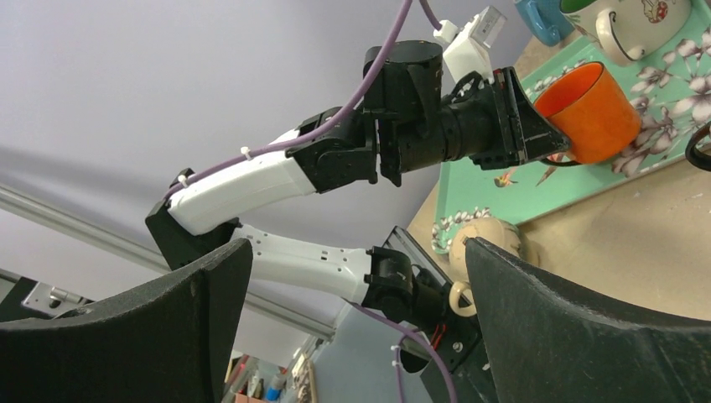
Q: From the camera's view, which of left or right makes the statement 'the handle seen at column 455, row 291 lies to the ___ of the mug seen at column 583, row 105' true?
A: Left.
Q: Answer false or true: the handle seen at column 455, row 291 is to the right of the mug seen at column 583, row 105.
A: False.
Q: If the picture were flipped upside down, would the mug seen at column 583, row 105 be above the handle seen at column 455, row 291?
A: No.
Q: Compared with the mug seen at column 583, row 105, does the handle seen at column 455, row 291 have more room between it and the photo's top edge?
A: Yes.
